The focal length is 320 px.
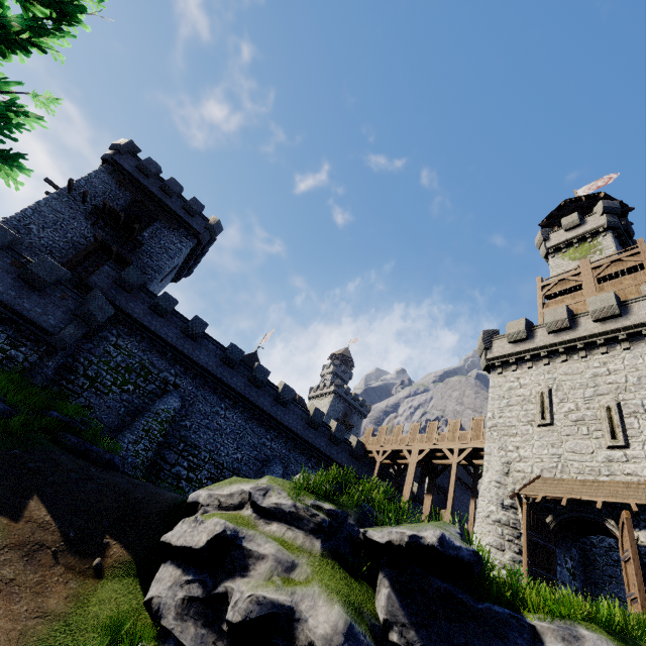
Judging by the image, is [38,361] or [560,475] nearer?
[560,475]

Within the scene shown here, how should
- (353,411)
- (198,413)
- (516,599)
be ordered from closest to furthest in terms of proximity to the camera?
(516,599)
(198,413)
(353,411)

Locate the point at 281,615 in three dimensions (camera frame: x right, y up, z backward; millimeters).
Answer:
(-958, -6683, -7387)

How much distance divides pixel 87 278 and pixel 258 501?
2239 cm

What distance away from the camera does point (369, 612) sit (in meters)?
7.65

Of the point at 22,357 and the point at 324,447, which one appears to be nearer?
the point at 22,357

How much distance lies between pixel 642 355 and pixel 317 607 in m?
20.3

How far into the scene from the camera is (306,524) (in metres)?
9.34

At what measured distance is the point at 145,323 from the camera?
24.8 meters

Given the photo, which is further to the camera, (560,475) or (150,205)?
(150,205)

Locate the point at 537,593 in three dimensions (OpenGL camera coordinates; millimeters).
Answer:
(5484, -6903, -8258)

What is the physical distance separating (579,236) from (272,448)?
112 ft

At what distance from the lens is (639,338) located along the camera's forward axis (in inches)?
701

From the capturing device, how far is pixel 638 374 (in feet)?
54.9

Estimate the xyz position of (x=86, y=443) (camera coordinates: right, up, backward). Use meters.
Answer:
(-12.17, -6.20, -16.61)

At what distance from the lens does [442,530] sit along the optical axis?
793 cm

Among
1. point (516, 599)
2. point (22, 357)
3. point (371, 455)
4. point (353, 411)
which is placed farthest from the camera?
point (353, 411)

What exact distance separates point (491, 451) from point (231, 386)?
19.7m

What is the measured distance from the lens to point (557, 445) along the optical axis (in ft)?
56.9

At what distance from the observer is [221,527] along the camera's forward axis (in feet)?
29.2

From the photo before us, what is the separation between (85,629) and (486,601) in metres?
10.5

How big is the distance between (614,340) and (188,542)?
23.3 meters

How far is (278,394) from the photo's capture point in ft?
96.1
